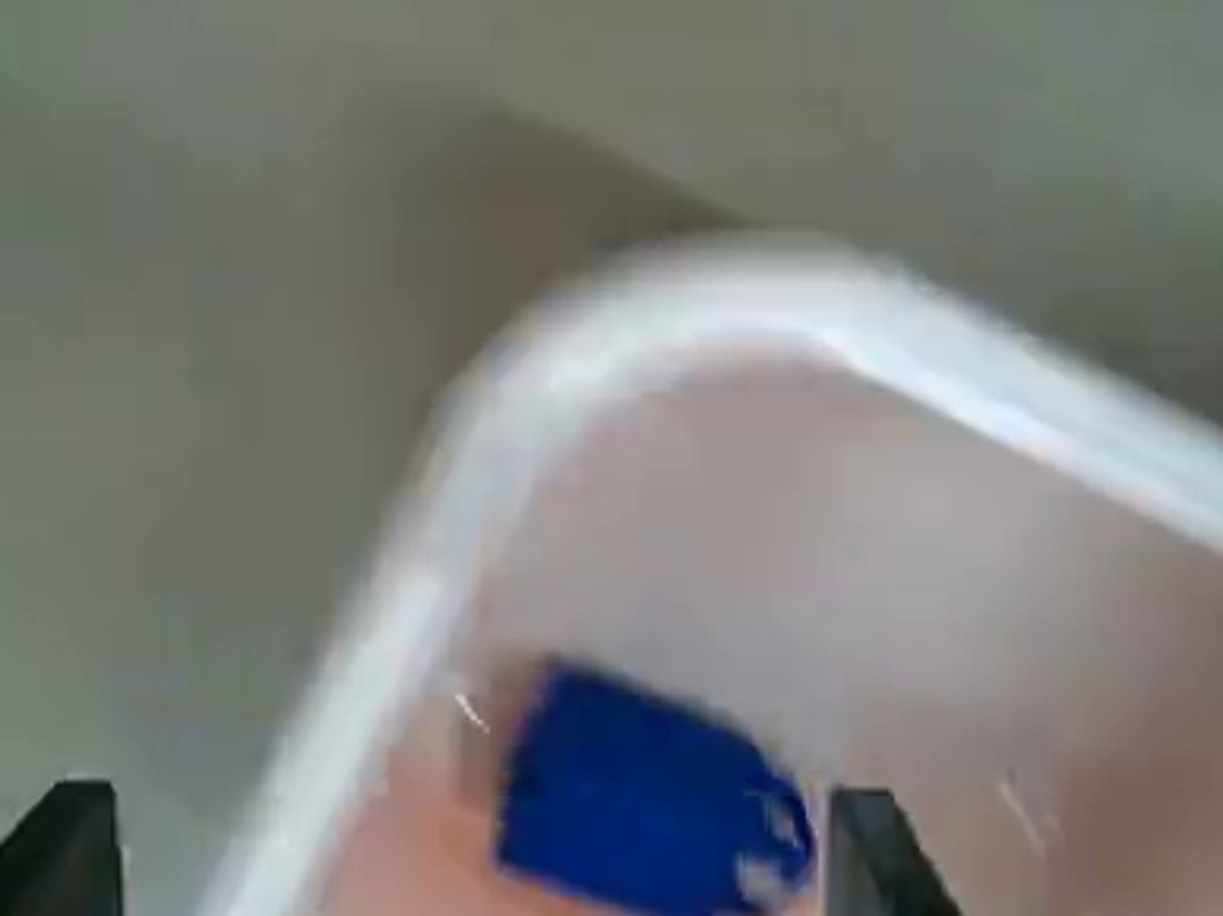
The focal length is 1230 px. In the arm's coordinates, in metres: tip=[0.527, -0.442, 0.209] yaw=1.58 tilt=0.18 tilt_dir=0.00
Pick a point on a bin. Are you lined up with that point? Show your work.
Bin: pixel (1205, 731)
Spot straight below the gripper: (529, 369)
Gap right in the picture ~ 0.211 m
Gap up in the picture ~ -0.118 m
Picture right, in the arm's axes = (cos(yaw), sin(yaw)) = (cos(1.58), sin(1.58)) = (-0.009, 1.000)
Picture up, in the arm's axes = (-sin(yaw), cos(yaw)) = (-1.000, -0.009)
Move = gap right * picture right + gap up * picture up = 0.211 * (-0.009, 1.000) + (-0.118) * (-1.000, -0.009) = (0.116, 0.212) m
New position = tip + move = (0.527, -0.442) + (0.116, 0.212) = (0.643, -0.230) m
Distance to move = sqrt(0.116**2 + 0.212**2) = 0.242 m
Lined up (within 0.02 m)? 0.242 >= 0.02, so no
